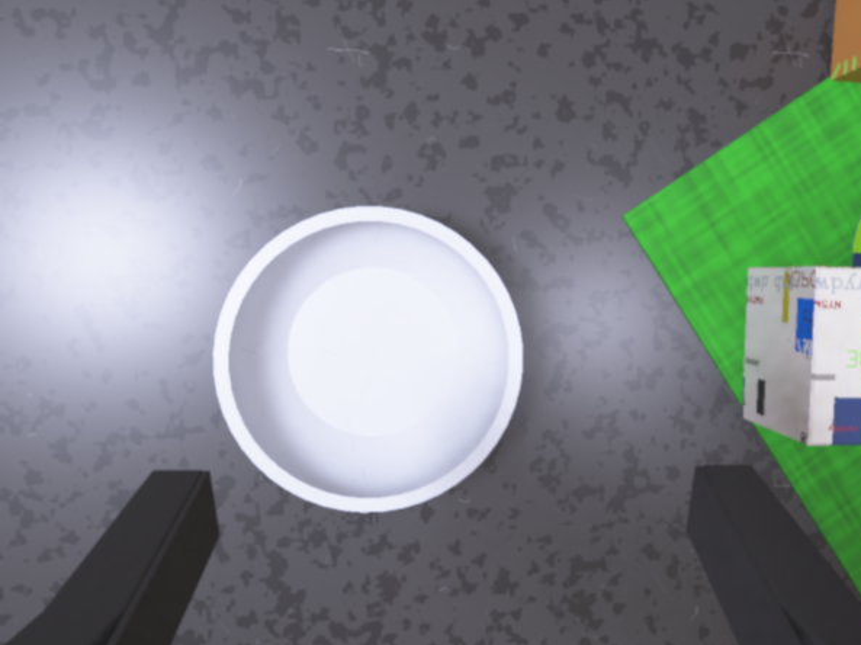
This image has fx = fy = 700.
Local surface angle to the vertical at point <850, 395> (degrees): 90
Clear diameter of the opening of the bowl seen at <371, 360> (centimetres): 8.7
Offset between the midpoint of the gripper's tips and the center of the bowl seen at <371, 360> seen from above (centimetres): 2.0
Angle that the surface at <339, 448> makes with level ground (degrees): 37
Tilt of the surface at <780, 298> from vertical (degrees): 0
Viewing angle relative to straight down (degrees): 5
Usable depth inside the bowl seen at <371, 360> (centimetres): 2.3
